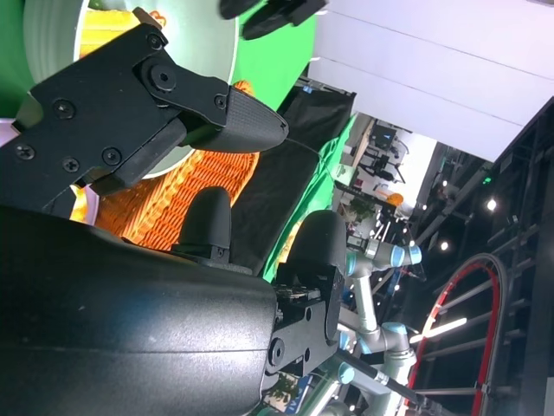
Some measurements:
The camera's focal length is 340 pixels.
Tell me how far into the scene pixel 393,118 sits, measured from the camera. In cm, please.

247.9 centimetres

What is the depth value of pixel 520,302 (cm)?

358.9 centimetres

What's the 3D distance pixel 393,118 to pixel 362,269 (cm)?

149.4 centimetres

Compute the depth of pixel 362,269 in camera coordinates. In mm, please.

1405 millimetres

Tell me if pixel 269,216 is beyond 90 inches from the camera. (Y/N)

N

